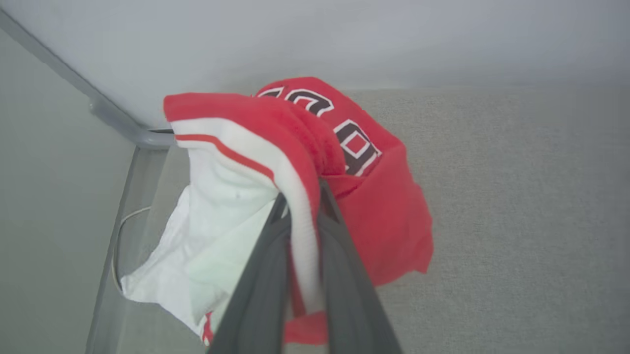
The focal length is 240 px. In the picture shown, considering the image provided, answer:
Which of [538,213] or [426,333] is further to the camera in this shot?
[538,213]

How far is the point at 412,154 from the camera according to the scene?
279mm

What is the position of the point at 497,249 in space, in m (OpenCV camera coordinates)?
(0.183, 0.077, 0.229)

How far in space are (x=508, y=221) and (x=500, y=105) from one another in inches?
6.45

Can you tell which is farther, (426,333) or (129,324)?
(129,324)

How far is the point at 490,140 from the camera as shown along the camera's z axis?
28.2 cm

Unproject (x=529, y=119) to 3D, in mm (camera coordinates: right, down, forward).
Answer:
(280, -66, 296)

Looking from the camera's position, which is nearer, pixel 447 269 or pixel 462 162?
pixel 447 269

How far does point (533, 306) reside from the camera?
0.21m

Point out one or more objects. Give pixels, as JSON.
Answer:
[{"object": "red jersey garment", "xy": [389, 212]}]

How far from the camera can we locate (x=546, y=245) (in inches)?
8.93

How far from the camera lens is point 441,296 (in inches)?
8.55

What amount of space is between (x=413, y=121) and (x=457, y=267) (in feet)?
0.57

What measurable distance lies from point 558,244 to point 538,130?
0.467 ft

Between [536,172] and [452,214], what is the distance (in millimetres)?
117

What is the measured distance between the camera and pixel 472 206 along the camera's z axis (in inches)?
9.77

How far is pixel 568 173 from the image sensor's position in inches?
10.10

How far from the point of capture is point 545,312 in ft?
0.67
